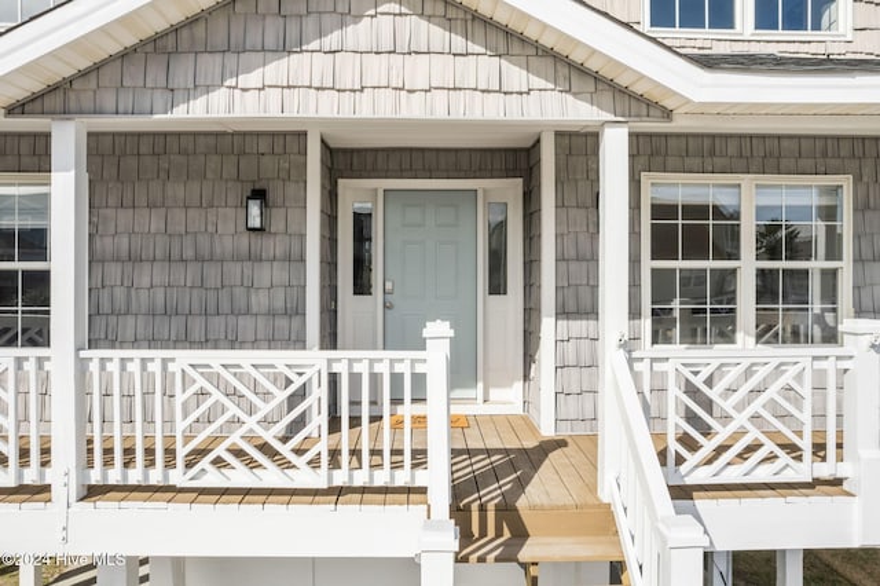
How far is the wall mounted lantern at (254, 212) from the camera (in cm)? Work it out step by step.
Edge pixels: (256, 188), (256, 231)
Actual size ~ 33.2 cm
Apparent size = 231 - 188 = 43 px
Focal length ~ 640 px
Distance = focal length * actual size / apparent size = 640 * 33.2 / 43 = 494.1 cm
